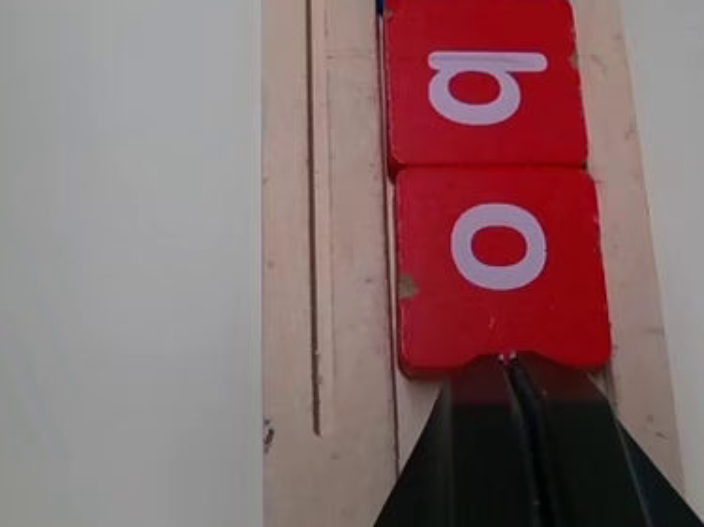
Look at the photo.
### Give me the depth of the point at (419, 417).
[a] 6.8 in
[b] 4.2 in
[b]

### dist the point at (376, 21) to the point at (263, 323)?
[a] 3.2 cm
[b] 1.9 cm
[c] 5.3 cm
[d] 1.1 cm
[c]

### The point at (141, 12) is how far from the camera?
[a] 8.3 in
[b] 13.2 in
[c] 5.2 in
[c]

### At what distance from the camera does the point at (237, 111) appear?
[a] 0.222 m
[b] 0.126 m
[b]

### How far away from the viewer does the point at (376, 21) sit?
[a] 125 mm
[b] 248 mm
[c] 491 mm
[a]

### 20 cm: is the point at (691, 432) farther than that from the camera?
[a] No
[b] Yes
[a]

